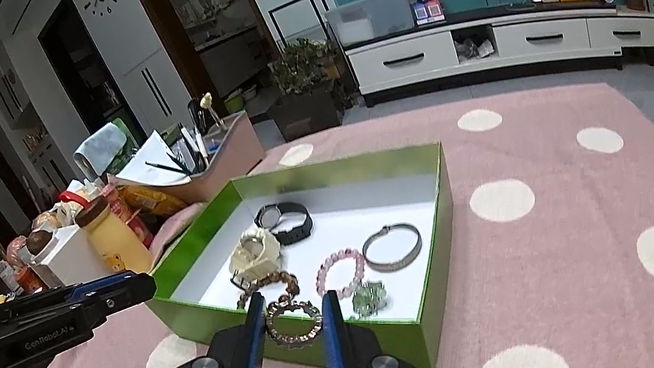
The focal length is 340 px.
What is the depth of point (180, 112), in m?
2.727
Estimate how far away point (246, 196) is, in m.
0.448
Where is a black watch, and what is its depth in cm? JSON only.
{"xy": [269, 215], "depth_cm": 42.3}
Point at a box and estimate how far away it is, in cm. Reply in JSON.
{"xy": [241, 151], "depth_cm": 61.9}
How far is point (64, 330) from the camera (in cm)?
13.1
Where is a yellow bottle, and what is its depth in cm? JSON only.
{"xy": [117, 244], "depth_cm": 45.9}
